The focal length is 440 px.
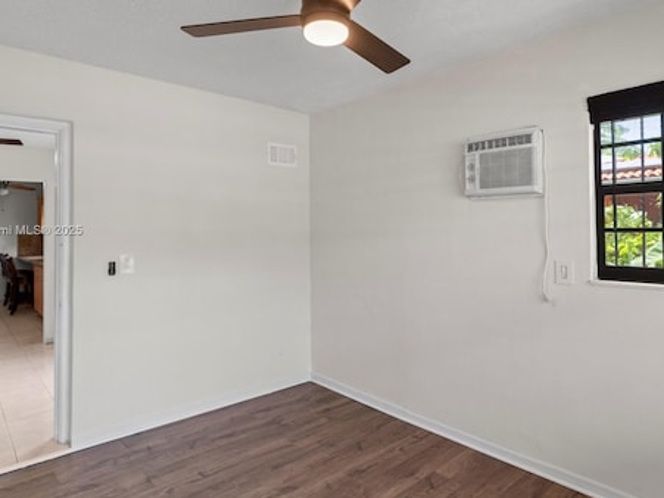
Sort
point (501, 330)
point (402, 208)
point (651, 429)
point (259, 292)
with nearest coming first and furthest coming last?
point (651, 429)
point (501, 330)
point (402, 208)
point (259, 292)

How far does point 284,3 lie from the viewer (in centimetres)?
215

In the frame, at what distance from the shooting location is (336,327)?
3.96 metres

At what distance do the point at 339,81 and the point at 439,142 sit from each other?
89 cm

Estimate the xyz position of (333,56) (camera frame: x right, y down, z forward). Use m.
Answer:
(0.02, -1.24, 2.79)

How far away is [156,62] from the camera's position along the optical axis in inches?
116

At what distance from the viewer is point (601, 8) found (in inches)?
81.9

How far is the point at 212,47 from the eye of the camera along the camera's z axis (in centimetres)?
271

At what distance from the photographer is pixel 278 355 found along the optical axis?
404 cm

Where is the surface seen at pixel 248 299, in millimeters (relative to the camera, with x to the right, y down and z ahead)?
(-702, 428, 3846)

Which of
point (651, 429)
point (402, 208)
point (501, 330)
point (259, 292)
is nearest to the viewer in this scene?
point (651, 429)

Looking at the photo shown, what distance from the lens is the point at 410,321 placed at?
329cm

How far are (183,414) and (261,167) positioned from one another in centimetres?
207

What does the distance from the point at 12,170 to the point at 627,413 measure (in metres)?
6.76

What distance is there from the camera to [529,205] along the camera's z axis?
2.53 m

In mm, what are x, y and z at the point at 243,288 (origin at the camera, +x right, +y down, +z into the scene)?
(-734, 325, 3815)

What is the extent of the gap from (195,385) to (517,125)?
119 inches

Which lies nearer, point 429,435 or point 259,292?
point 429,435

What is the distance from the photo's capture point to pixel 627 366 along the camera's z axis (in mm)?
2155

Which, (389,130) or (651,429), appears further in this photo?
(389,130)

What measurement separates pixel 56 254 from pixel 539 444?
10.7 ft

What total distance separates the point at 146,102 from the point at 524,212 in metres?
2.73

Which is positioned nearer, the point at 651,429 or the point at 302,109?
the point at 651,429
